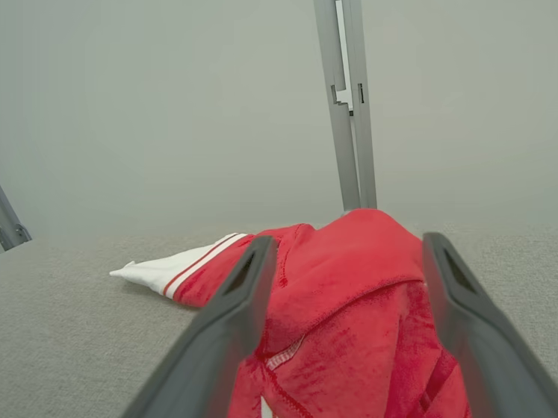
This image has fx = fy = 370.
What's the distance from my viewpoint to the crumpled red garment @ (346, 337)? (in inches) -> 7.6
